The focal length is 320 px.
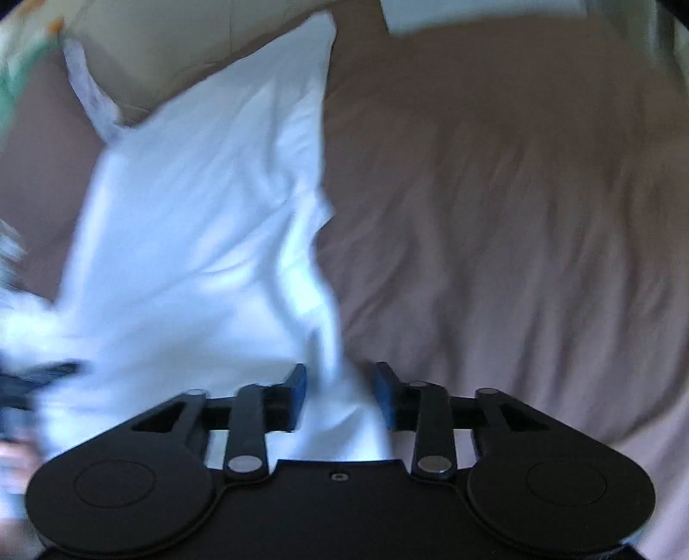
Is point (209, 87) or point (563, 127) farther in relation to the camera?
point (209, 87)

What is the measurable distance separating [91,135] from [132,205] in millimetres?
258

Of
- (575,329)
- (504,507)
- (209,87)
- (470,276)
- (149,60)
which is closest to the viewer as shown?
(504,507)

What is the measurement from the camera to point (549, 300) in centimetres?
14.3

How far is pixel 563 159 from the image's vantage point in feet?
0.519

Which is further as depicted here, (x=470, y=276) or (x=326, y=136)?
(x=326, y=136)

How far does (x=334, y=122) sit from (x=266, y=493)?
0.256m

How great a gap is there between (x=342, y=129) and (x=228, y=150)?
12.0 cm

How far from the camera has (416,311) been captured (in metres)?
0.177

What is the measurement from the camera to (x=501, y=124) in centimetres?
18.5

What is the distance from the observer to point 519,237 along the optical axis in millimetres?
163

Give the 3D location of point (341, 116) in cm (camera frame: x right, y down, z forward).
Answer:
(0.6, -14.9, 23.5)

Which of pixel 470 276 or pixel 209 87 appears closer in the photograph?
pixel 470 276

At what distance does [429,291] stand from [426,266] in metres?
0.017

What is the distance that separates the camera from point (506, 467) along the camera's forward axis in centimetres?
5.1

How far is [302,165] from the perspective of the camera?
0.735ft

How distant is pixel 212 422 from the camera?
0.085 m

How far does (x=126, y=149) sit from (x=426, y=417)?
0.583 m

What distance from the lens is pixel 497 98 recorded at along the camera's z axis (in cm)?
19.1

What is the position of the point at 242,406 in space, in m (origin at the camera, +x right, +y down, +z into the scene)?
(-0.025, 0.030, 0.083)

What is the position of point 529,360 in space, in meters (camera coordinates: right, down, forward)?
(0.099, 0.032, 0.139)

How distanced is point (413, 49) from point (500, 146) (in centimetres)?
15.8

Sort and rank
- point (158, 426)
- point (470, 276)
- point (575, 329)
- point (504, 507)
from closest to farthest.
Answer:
point (504, 507), point (158, 426), point (575, 329), point (470, 276)
